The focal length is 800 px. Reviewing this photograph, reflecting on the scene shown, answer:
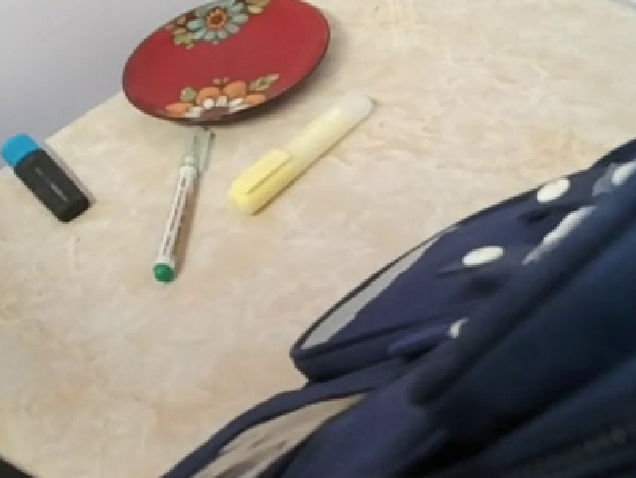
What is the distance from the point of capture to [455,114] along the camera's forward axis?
20.62 inches

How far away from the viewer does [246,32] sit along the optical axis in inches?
24.67

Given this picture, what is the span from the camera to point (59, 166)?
548 mm

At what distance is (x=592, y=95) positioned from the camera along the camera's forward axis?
51.3 cm

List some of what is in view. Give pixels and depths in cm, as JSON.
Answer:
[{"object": "yellow highlighter", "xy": [299, 153], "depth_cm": 50.6}, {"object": "red flowered plate", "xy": [226, 52], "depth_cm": 61.4}, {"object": "blue cap", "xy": [19, 150], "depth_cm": 56.5}]

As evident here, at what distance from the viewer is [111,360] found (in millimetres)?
435

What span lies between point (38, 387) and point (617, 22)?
46.6 centimetres

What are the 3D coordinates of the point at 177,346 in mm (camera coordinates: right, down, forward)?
(-77, 59, 434)

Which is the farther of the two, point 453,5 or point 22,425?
point 453,5

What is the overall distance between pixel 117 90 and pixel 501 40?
0.323 metres

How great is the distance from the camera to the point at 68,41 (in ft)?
2.047

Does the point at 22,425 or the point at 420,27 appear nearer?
the point at 22,425

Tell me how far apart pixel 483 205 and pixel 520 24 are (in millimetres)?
192

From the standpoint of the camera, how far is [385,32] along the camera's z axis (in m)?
0.604

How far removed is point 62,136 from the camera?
592mm

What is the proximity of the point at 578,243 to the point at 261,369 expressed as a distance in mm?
352

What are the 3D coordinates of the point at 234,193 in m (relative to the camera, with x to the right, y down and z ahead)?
(-0.051, -0.028, 0.490)
